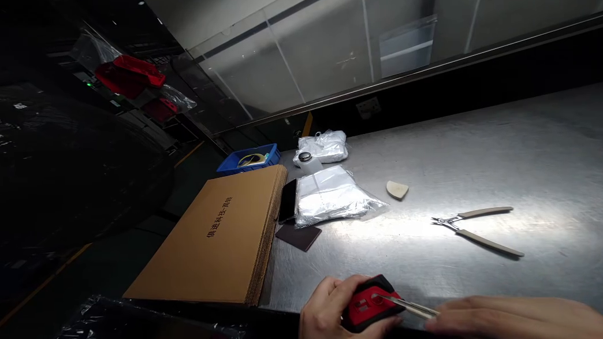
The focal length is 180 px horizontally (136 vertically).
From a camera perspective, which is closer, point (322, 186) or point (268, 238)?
point (268, 238)

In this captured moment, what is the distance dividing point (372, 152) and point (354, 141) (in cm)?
11.6

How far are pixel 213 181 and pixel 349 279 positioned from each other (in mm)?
672

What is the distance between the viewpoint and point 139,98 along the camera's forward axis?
60.1 centimetres

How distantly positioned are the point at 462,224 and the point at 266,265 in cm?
40.9

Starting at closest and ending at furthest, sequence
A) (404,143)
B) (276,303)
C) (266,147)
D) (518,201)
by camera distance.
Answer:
(276,303), (518,201), (404,143), (266,147)

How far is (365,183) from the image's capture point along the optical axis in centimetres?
50.0

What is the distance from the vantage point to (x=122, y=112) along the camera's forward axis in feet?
9.18

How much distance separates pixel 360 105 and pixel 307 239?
0.74m

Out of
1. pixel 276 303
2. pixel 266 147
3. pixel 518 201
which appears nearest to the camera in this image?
pixel 276 303

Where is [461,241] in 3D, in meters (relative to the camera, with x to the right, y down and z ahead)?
(0.282, 0.169, 0.314)

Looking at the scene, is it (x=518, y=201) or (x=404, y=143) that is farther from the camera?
(x=404, y=143)

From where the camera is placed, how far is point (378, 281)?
0.690 feet

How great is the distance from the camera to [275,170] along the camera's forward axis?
62.1 centimetres

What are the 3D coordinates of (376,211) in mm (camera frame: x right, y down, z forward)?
(172, 127, 412)

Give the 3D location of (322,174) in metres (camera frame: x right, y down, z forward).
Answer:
(0.062, 0.023, 0.543)

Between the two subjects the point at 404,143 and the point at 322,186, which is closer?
the point at 322,186

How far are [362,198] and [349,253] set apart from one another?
0.16 meters

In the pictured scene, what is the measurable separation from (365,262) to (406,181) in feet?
0.91

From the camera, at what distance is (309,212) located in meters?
0.44

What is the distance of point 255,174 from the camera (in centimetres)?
65.1

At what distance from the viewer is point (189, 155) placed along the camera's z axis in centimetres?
337.9

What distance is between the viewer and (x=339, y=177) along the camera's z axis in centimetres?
51.2
